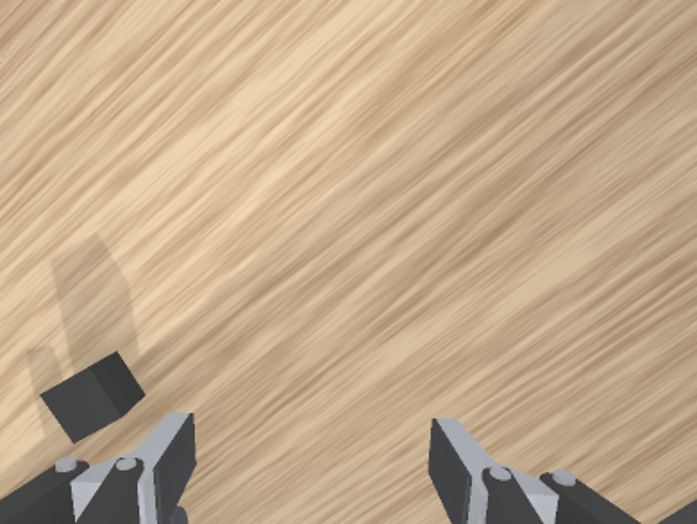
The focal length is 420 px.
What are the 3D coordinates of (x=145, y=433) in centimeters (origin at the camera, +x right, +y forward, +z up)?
(-11.5, 21.2, -9.7)

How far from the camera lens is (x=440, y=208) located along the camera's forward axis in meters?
0.220

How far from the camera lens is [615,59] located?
22.3 cm

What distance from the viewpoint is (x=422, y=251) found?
0.722 feet

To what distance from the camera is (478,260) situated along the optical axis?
22.3cm

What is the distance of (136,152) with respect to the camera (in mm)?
205

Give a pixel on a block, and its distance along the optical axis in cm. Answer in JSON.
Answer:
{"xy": [93, 397], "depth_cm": 18.0}

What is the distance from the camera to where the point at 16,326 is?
0.203 metres

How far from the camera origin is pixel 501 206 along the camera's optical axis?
222 mm

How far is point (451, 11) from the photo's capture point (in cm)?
21.5

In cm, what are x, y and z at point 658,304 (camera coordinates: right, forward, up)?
(15.5, 23.2, -2.5)
